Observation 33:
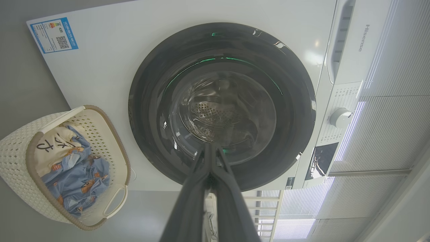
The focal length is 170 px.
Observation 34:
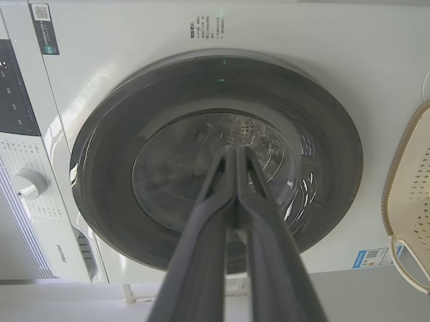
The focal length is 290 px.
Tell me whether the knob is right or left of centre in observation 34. left
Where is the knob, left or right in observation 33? right
